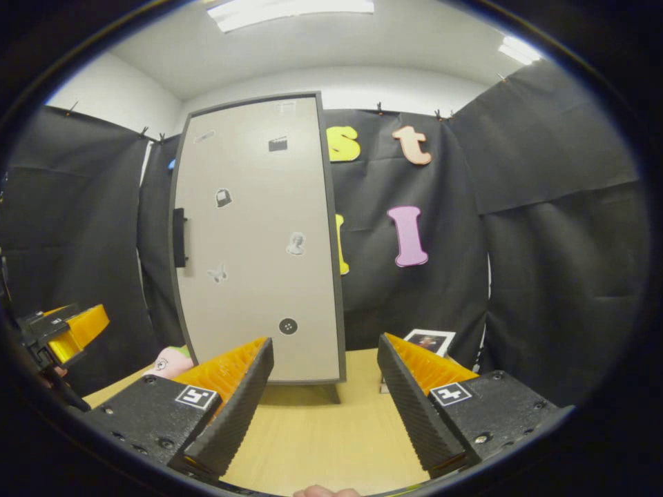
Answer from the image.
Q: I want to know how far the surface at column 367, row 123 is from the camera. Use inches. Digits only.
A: 42.8
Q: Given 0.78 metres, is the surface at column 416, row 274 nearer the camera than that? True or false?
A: false
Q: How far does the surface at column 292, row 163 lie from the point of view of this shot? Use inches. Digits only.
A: 17.9
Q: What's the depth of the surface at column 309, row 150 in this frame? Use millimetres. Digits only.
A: 459
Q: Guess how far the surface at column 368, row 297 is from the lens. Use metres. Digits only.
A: 1.097
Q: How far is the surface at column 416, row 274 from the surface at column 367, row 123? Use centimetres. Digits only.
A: 100.3
